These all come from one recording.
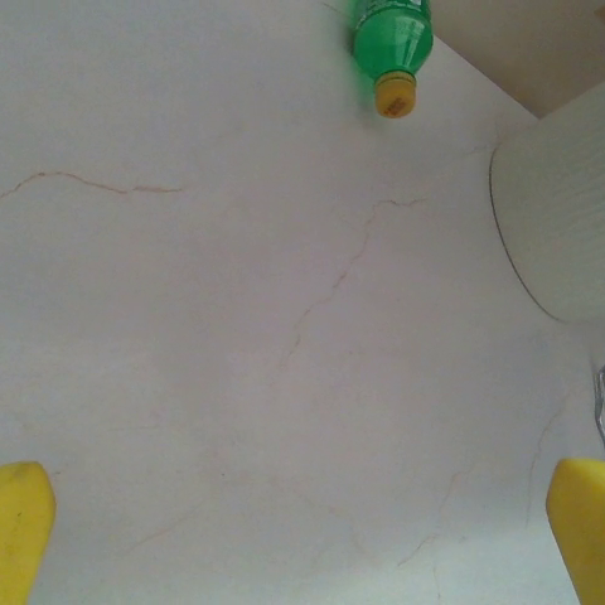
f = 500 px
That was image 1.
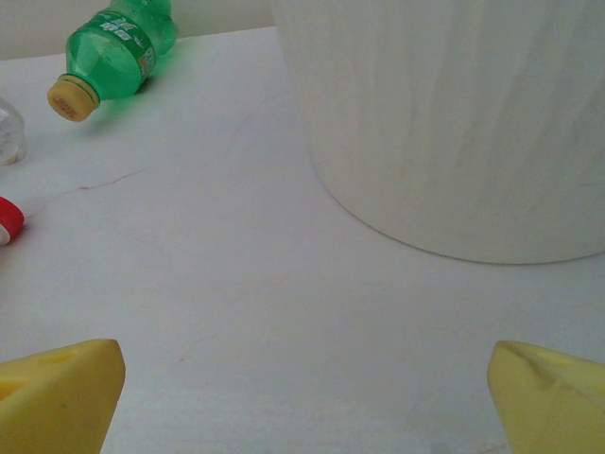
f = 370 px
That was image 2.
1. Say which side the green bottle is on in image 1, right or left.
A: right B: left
A
